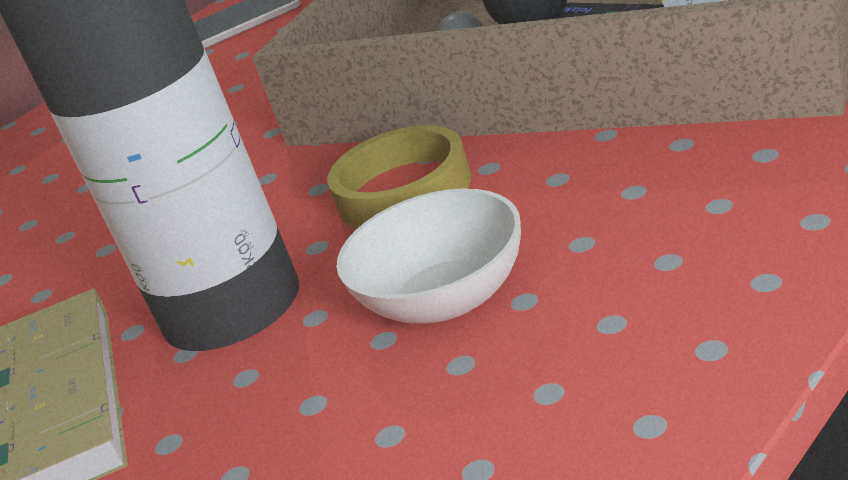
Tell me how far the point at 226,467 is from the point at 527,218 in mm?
233

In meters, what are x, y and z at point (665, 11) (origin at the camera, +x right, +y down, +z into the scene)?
(0.146, -0.138, 0.677)

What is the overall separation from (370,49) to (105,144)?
0.808 feet

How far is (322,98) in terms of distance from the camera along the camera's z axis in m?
0.812

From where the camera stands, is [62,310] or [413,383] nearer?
[413,383]

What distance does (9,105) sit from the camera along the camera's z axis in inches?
42.29

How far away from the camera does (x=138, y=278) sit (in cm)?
63.4

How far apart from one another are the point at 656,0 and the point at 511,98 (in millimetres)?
204

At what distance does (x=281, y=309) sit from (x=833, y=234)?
12.05 inches

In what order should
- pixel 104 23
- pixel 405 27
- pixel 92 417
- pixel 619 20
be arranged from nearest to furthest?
pixel 104 23 → pixel 92 417 → pixel 619 20 → pixel 405 27

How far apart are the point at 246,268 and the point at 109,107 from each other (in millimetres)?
120

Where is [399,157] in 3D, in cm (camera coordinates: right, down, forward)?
(-1.7, -5.7, 76.8)

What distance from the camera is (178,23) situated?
1.882ft

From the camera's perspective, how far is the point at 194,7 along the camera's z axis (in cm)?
120.8

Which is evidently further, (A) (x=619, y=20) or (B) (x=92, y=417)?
(A) (x=619, y=20)

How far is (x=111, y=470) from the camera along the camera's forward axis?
0.574 meters

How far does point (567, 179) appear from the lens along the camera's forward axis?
2.274 ft

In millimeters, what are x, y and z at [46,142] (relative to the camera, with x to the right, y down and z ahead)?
(-338, -87, 1004)

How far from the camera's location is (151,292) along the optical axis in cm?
63.3

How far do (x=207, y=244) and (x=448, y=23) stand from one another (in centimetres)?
33.1

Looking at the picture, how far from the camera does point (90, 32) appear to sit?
0.544 metres

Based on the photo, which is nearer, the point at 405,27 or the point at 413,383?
the point at 413,383

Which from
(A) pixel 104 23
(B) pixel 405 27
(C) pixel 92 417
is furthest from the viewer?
(B) pixel 405 27
